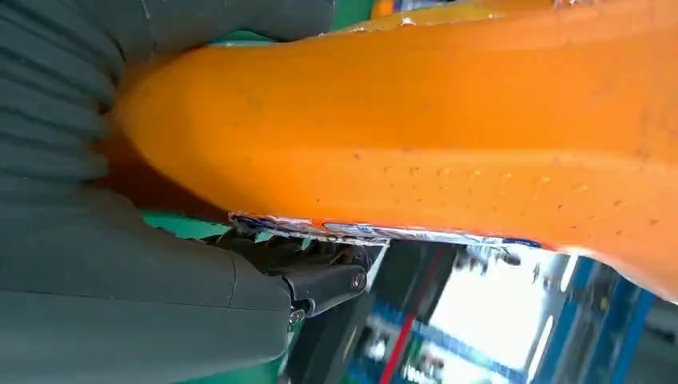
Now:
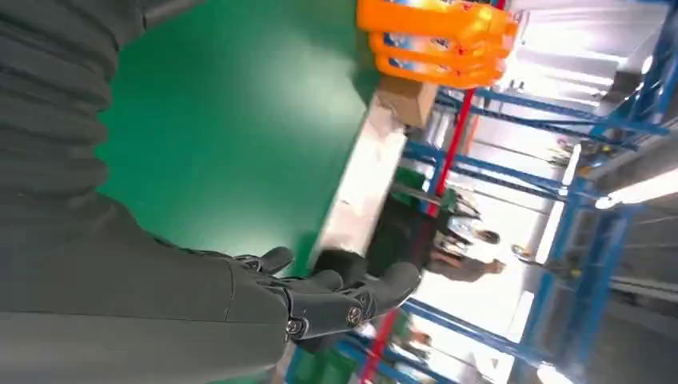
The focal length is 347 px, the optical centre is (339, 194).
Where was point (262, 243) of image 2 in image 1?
hidden
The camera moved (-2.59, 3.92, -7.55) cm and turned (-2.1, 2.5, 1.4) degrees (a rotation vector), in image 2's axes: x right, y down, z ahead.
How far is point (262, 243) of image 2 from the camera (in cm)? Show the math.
Same point in image 1: hidden, so can't triangulate
Depth ≈ 59.8 cm
